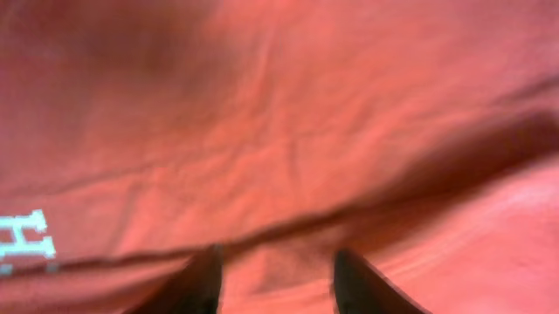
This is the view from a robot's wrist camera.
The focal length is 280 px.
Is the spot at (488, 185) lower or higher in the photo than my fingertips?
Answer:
In the photo, the spot at (488, 185) appears higher than the fingertips.
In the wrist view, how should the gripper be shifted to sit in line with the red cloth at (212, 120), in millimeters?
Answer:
I'd say 42 mm to the left and 15 mm up.
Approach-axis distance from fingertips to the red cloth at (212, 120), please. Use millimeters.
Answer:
105 mm or so.
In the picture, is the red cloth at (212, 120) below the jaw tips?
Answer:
No.
